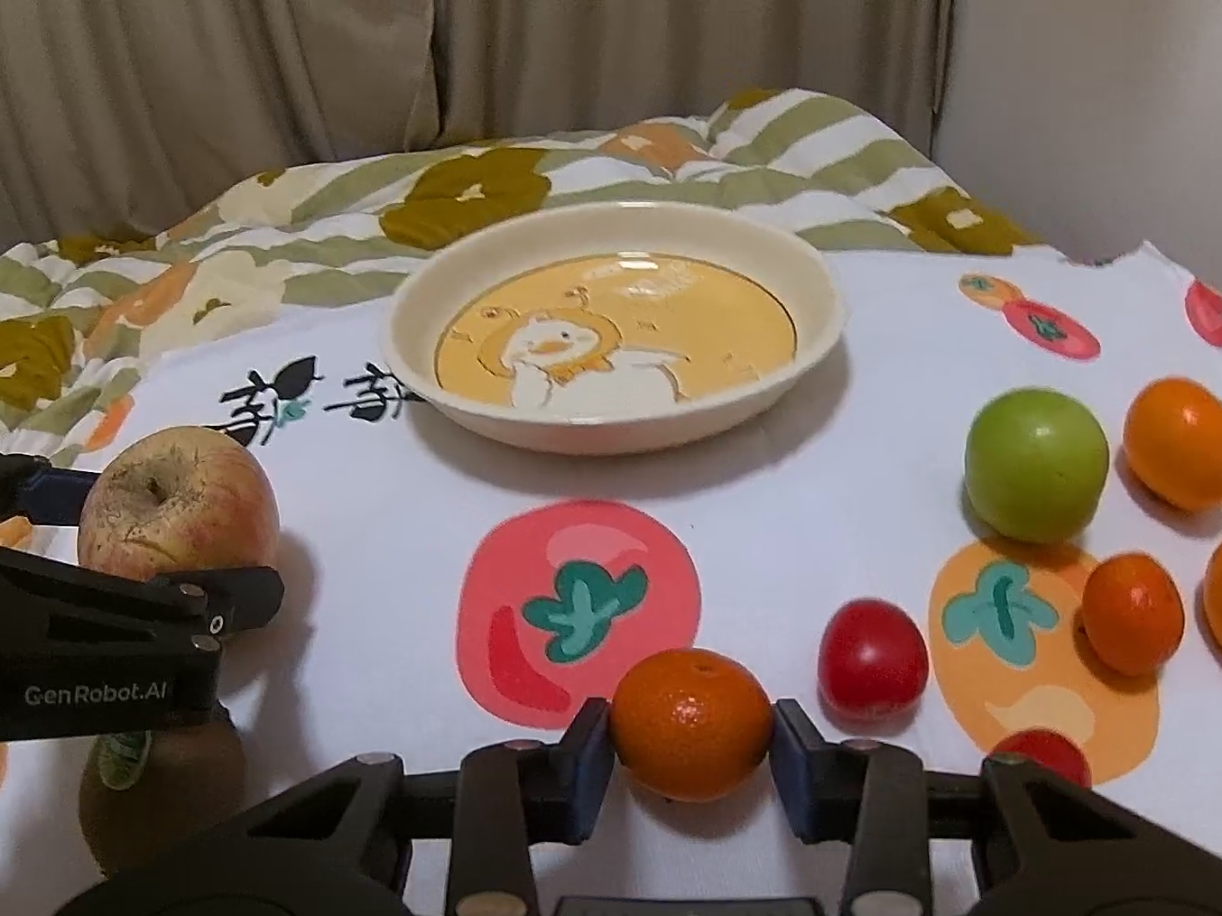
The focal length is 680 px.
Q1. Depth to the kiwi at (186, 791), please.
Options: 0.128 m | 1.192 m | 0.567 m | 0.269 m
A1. 0.128 m

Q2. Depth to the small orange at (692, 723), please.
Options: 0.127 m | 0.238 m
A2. 0.127 m

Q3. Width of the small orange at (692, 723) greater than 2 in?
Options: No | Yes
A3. No

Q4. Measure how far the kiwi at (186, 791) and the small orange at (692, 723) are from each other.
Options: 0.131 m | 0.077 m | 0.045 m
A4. 0.131 m

